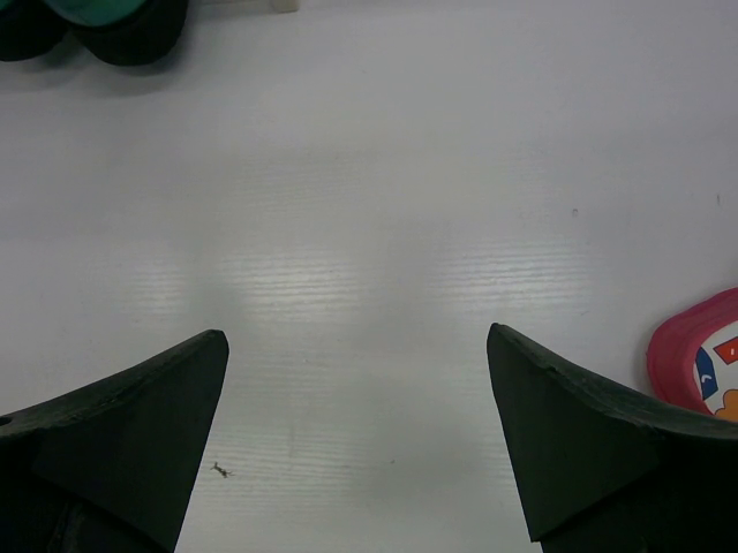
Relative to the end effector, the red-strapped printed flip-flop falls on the right.
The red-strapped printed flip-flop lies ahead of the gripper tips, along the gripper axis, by 4.8 cm.
